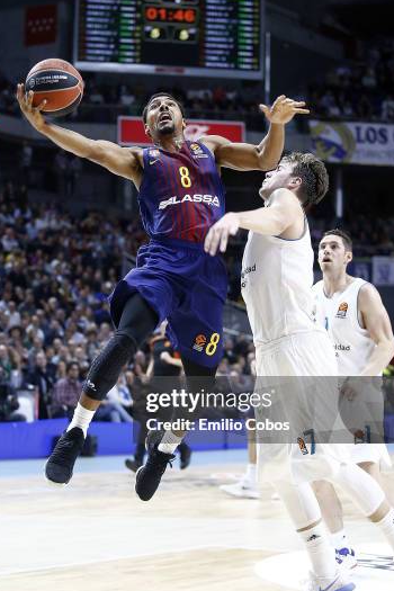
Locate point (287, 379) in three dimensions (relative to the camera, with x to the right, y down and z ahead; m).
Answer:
(0.46, 0.43, 5.10)

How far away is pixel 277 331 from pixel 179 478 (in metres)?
7.51

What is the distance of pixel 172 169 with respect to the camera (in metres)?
5.18

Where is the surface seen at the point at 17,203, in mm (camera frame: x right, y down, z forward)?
(-3979, -2046, 22268)

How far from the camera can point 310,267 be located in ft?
17.3

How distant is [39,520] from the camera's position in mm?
8705

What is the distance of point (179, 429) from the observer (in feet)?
17.1

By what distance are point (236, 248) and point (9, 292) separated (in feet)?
25.7

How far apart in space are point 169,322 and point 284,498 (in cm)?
111

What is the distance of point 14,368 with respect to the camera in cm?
1467

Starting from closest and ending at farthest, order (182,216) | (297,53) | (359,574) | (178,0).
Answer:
(182,216)
(359,574)
(178,0)
(297,53)

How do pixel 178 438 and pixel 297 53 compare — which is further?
pixel 297 53

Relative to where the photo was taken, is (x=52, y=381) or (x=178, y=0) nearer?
(x=52, y=381)

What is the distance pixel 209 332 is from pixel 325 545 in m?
1.30

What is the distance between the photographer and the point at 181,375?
39.9 ft

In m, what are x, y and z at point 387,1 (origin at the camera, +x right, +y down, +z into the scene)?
(5.93, -9.13, 31.34)

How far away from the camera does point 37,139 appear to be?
24565 mm

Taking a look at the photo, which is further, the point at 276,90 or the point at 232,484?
the point at 276,90

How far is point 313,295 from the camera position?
213 inches

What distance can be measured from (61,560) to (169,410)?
52.4 inches

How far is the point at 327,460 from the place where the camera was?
5.07 metres

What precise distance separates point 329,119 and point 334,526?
19598mm

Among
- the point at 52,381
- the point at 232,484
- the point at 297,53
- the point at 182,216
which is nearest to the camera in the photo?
the point at 182,216
